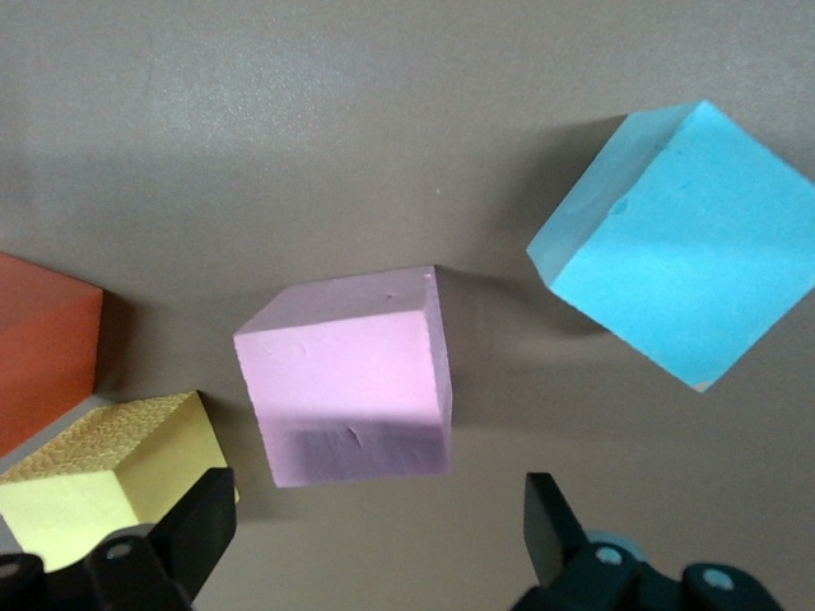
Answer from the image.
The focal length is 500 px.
Tell me, which is farther from the gripper's fingertips: the orange block at pixel 49,311 or the small matte pink foam cube at pixel 344,357? Answer: The orange block.
To put the light blue cube at pixel 680,242 where the orange block at pixel 49,311 is, should it go right or left in the photo? Answer: Left.
Direction in the image for moving the light blue cube at pixel 680,242 to the small matte pink foam cube at pixel 344,357? Answer up or down. Answer: Down.
